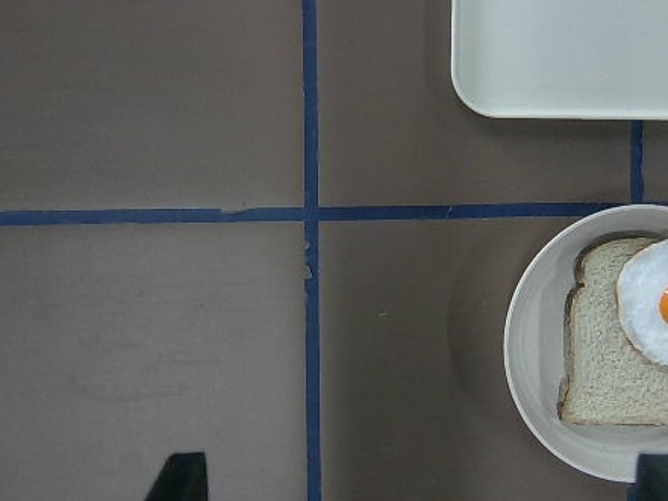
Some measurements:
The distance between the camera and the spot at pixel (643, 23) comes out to 49.9 cm.
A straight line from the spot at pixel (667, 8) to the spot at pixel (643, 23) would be 2.2 cm long.
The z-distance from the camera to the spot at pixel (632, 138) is 50.8 cm.
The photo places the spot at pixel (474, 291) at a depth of 51.4 cm.
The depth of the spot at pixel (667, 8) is 49.9 cm.
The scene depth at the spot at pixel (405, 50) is 49.8 cm.
